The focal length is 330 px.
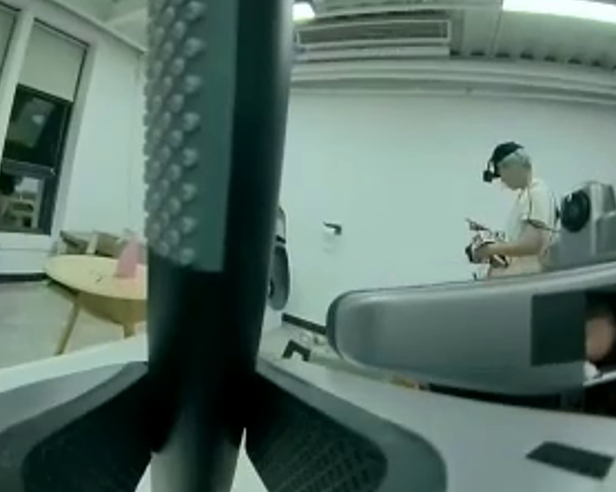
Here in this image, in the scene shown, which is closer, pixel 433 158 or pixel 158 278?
pixel 158 278

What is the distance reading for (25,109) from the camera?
2148 millimetres

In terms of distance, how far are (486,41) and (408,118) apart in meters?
0.999

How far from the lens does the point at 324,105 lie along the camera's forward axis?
3440 millimetres

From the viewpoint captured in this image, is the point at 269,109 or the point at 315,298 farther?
the point at 315,298

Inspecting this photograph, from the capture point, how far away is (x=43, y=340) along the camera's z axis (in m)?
1.657

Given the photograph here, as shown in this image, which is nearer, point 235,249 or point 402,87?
point 235,249

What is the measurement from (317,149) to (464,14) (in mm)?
1820

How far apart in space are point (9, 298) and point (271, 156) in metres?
3.039

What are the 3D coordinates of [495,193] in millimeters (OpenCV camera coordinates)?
(1703, -426, 3043)

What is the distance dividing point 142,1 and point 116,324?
280.0cm

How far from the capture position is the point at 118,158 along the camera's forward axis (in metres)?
3.160

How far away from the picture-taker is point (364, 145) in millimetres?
3358

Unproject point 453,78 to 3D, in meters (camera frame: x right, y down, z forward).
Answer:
(1.286, -1.339, 2.693)

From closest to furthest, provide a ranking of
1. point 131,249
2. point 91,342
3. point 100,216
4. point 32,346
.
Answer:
point 131,249 < point 32,346 < point 91,342 < point 100,216

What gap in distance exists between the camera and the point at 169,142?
56 millimetres

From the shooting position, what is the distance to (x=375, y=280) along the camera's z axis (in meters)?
3.351

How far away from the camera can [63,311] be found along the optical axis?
218.6cm

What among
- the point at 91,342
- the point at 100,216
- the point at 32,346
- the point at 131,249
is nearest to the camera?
the point at 131,249

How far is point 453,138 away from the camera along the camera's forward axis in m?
3.123

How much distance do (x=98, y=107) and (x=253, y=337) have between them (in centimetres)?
370.2

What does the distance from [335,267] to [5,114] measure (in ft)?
11.238

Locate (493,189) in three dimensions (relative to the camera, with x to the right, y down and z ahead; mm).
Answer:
(1687, -466, 3047)
